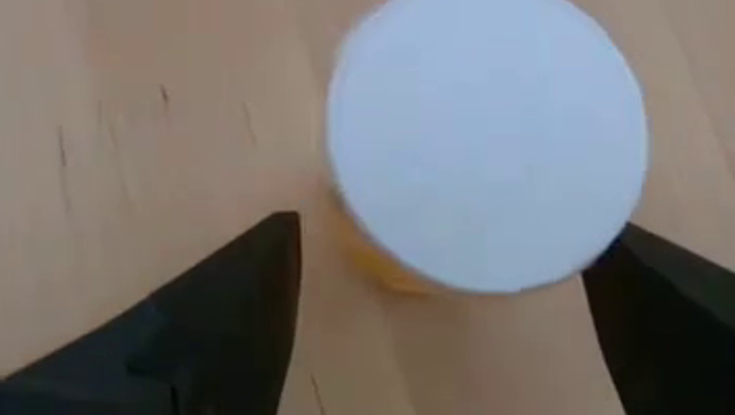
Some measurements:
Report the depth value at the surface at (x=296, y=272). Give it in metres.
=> About 0.108 m.
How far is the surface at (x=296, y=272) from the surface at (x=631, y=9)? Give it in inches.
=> About 4.7 in.
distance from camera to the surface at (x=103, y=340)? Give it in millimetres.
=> Roughly 68 mm.
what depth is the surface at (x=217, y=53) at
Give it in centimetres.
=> I'd say 15.7 cm.
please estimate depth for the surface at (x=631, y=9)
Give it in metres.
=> Estimated at 0.170 m.
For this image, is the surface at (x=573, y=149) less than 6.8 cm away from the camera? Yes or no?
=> No.
